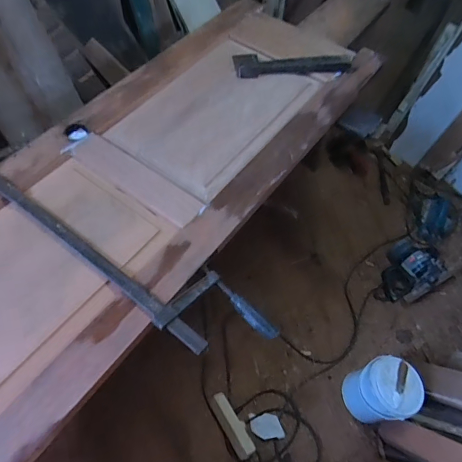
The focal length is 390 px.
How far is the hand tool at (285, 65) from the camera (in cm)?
116.2
